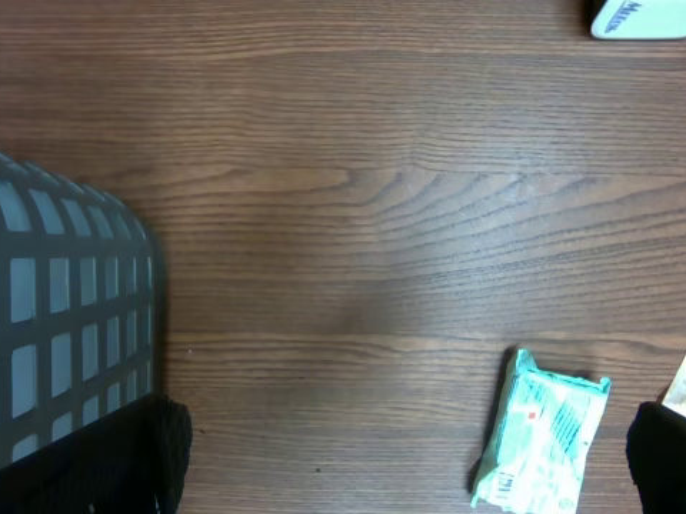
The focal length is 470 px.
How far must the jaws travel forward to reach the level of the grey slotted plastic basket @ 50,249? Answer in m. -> About 0.105 m along the axis.
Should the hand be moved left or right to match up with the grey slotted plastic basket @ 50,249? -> Pretty sure it's left.
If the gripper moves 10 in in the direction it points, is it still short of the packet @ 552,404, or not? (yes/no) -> no
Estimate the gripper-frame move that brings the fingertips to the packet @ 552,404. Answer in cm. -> Move the gripper 10.5 cm to the right, 16.3 cm down and 17.6 cm forward.
